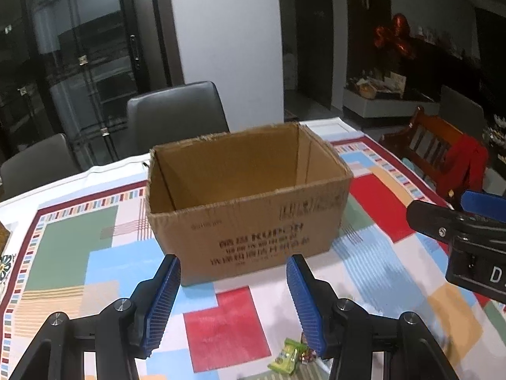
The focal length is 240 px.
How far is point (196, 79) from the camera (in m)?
1.191
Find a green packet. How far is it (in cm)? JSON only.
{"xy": [284, 364], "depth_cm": 21.4}
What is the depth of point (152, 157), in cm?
30.5
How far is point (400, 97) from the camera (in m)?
1.917
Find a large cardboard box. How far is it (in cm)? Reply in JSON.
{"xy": [232, 203], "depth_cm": 22.7}
